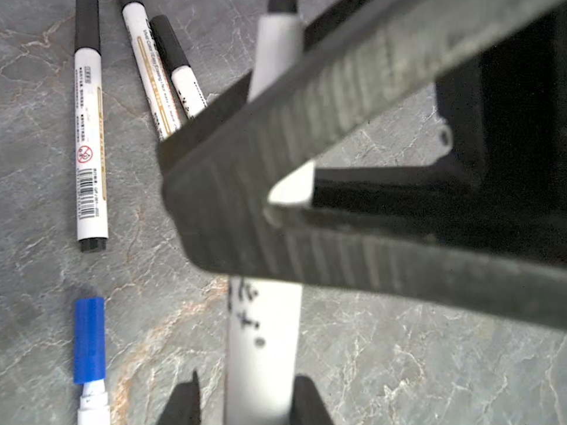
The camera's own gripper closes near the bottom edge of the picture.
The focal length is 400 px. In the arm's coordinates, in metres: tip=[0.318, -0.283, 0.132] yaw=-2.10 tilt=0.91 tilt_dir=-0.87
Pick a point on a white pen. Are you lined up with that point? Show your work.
White pen: at (262, 325)
Going straight down, the gripper lands at: (234, 408)
Gap right in the picture ≈ -0.007 m (measured parallel to the ground, though from here the point appears right of the landing spot)
Gap up in the picture ≈ 0.017 m
Picture right, in the arm's axes = (cos(yaw), sin(yaw)) = (cos(-2.10), sin(-2.10)) = (-0.505, -0.863)
Picture up, in the arm's axes = (-sin(yaw), cos(yaw)) = (0.863, -0.505)
Move = gap right × picture right + gap up × picture up = -0.007 × (-0.505, -0.863) + 0.017 × (0.863, -0.505) = (0.018, -0.003) m
Goal = tip + move = (0.318, -0.283) + (0.018, -0.003) = (0.336, -0.286) m
Length of the move = √(0.018² + (-0.003)²) = 0.018 m
Lined up (within 0.02 m)? 0.018 < 0.02, so yes
